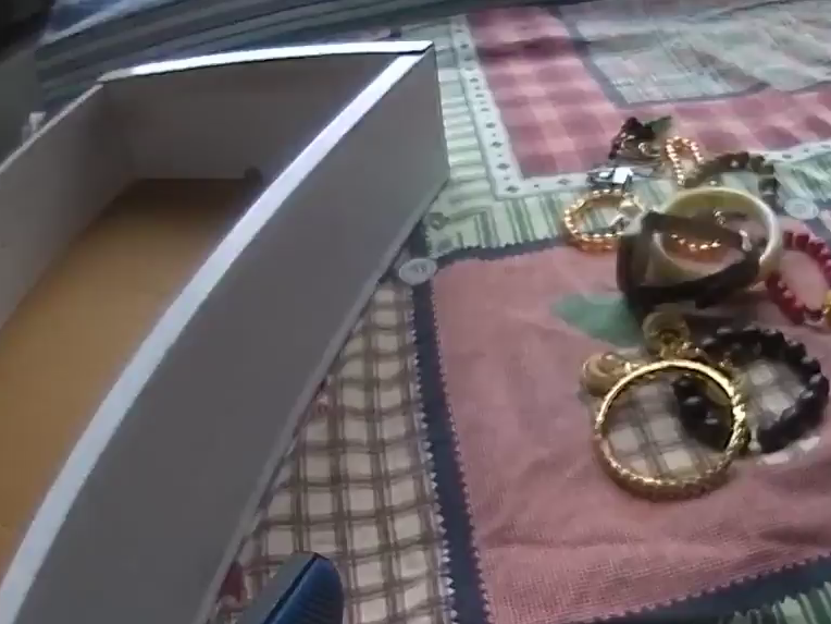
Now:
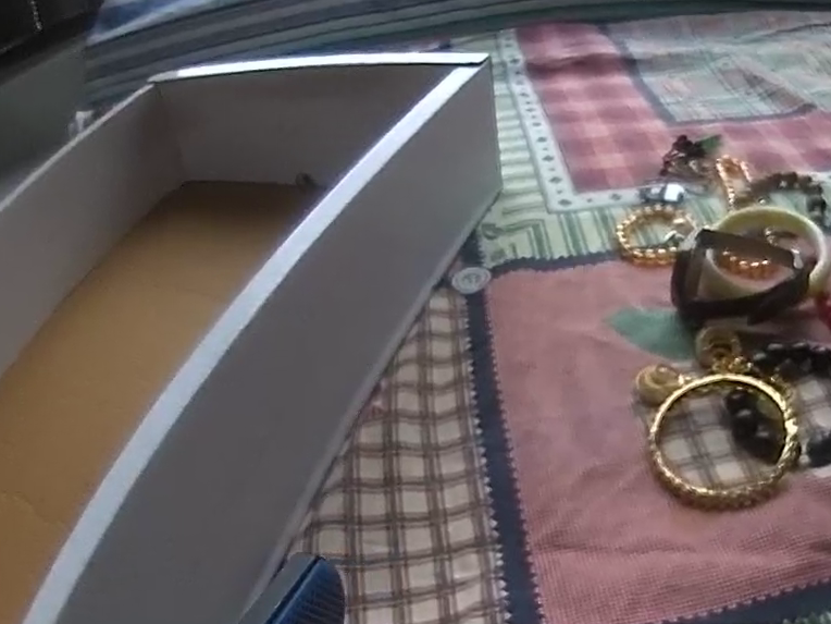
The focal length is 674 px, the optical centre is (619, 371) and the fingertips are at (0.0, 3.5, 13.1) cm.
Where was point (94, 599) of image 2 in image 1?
[47, 604]
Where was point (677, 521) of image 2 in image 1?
[624, 511]
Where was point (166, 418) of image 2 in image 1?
[113, 418]
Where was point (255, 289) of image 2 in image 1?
[199, 283]
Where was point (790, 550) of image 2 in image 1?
[740, 540]
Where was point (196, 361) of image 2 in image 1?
[142, 358]
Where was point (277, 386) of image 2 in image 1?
[220, 385]
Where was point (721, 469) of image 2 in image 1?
[669, 457]
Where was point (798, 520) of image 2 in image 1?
[748, 508]
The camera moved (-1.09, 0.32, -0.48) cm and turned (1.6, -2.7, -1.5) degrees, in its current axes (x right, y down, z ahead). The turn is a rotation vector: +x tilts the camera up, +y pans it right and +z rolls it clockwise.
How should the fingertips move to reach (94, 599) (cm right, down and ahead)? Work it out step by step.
Match in image 1: (47, 604)
Lens distortion: too large to triangulate
Estimated depth ~ 14.9 cm
Right of the camera ~ -16.0 cm
Down from the camera ~ 6.9 cm
From the fingertips = (right, down, depth) - fingertips = (-16.0, 6.9, 14.9) - (0.0, 3.5, 13.1) = (-16.0, 3.4, 1.8) cm
Between the fingers? no
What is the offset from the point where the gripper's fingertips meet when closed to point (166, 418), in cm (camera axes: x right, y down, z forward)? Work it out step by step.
Match in image 1: (113, 418)
Lens distortion: too large to triangulate
Estimated depth ~ 18.6 cm
Right of the camera ~ -15.0 cm
Down from the camera ~ 1.6 cm
From the fingertips = (right, down, depth) - fingertips = (-15.0, 1.6, 18.6) - (0.0, 3.5, 13.1) = (-15.0, -1.9, 5.5) cm
Between the fingers? no
